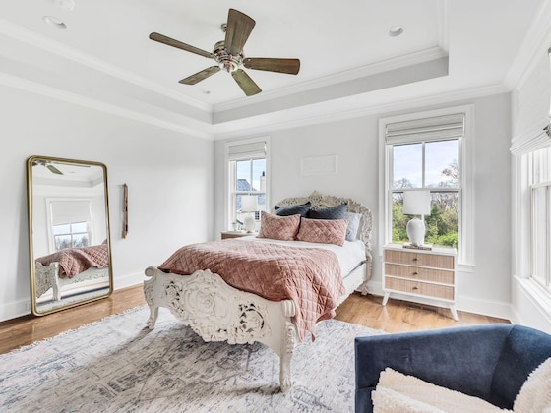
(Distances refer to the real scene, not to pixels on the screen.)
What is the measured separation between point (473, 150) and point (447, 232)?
96 cm

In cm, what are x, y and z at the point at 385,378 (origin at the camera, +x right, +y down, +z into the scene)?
(42, 65, 105)

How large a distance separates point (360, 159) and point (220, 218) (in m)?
2.72

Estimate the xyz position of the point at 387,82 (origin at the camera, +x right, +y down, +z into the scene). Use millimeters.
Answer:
(1235, -1379, 3064)

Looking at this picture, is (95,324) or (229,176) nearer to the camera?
(95,324)

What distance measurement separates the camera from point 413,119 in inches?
134

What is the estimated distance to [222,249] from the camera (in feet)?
8.09

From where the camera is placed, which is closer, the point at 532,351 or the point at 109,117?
the point at 532,351

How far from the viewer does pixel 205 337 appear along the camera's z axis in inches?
81.7

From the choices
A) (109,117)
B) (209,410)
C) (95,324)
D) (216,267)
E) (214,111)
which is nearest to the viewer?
(209,410)

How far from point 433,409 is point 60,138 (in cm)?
405

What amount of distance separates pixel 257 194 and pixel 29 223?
3.02 meters

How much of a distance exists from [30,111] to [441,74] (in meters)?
4.33

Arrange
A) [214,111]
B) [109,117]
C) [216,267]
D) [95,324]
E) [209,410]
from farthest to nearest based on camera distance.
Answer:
1. [214,111]
2. [109,117]
3. [95,324]
4. [216,267]
5. [209,410]

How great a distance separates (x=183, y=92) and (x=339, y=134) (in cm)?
230

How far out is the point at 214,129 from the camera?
475 cm

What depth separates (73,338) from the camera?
7.84ft

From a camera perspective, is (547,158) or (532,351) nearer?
(532,351)

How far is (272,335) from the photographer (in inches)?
72.4

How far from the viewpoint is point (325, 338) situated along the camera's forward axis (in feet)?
7.98

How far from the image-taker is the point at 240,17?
185 centimetres

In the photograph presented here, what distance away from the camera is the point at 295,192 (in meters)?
4.28

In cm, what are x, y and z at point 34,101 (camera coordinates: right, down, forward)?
(-262, -114, 297)
